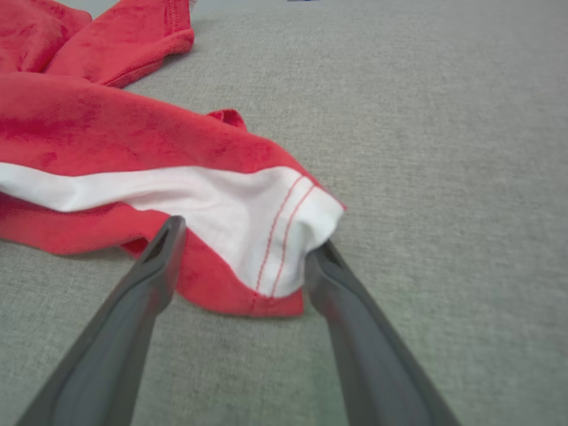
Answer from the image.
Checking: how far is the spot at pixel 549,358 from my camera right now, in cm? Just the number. 9.3
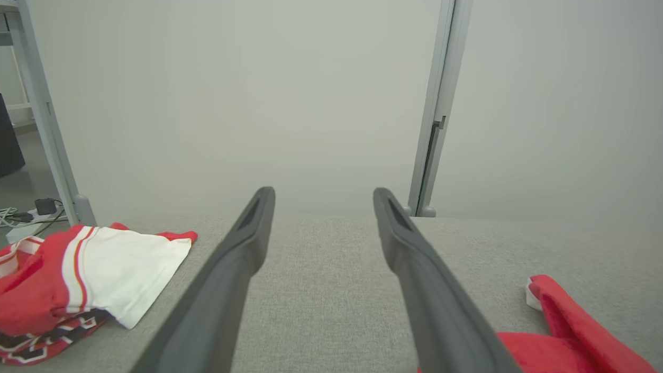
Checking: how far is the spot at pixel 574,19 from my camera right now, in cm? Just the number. 55.7
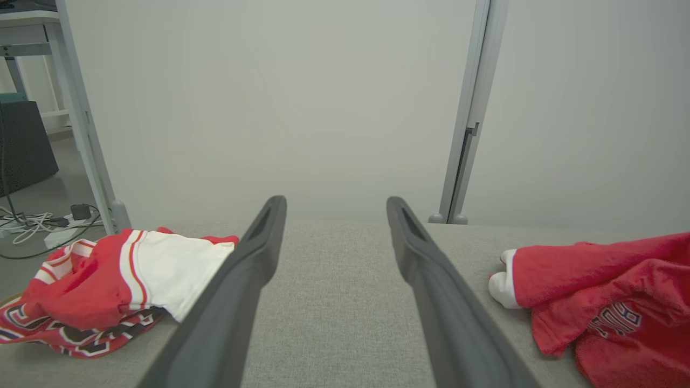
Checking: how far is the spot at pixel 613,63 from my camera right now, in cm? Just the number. 58.8
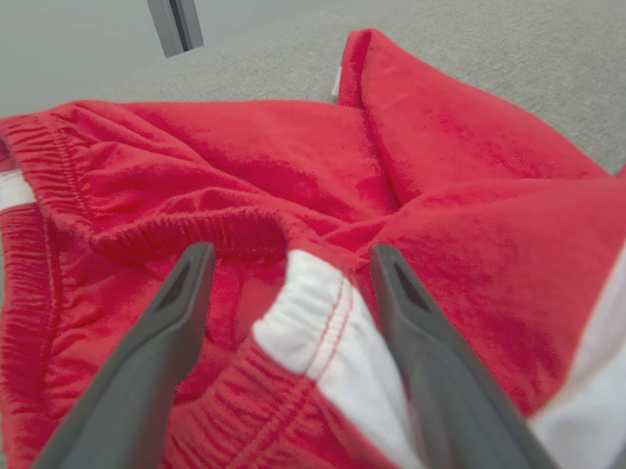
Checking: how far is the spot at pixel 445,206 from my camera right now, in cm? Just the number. 11.8
